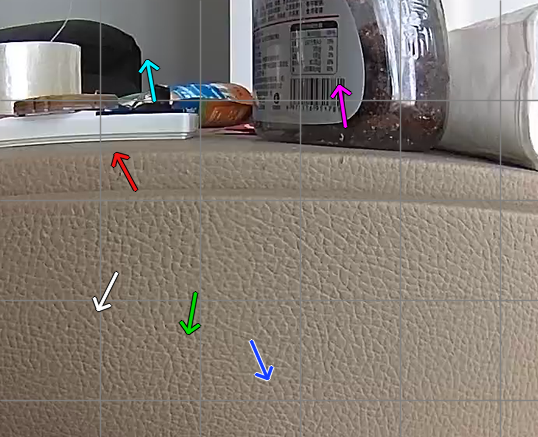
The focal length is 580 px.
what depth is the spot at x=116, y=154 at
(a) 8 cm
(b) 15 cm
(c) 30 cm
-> b
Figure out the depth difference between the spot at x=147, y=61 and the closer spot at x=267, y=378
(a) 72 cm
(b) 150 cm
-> b
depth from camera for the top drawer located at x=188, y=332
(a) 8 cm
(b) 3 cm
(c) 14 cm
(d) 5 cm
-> c
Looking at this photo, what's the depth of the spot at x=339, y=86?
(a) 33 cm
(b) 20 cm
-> b
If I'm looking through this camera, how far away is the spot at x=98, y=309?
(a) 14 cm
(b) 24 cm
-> a
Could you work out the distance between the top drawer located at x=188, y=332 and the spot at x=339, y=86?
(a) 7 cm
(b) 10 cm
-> b
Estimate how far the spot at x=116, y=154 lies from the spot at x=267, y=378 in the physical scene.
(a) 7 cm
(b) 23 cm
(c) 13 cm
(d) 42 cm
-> a
